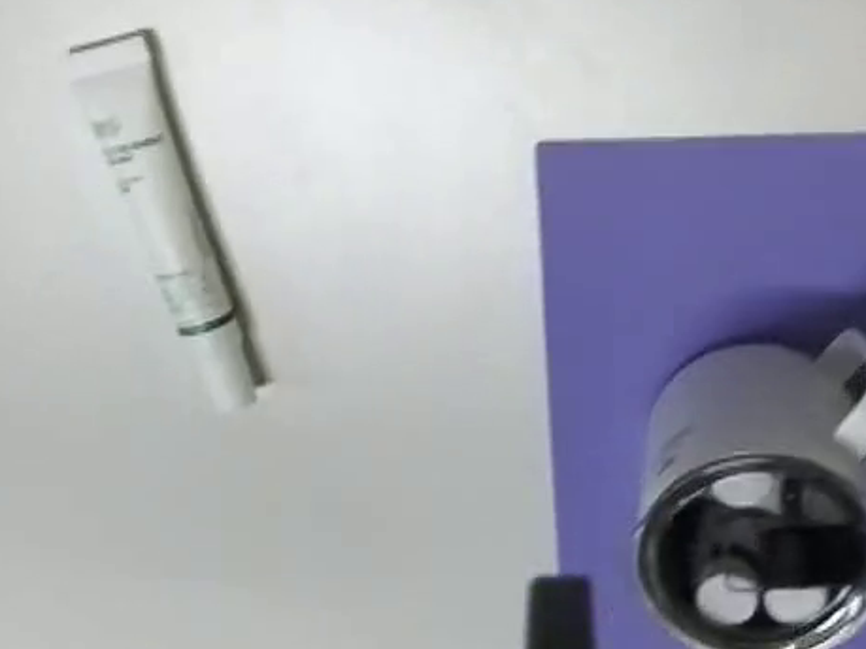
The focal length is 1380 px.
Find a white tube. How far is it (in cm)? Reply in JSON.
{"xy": [112, 70], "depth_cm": 49.9}
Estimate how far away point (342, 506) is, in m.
0.591
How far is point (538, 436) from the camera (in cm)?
56.4
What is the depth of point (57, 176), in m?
0.529
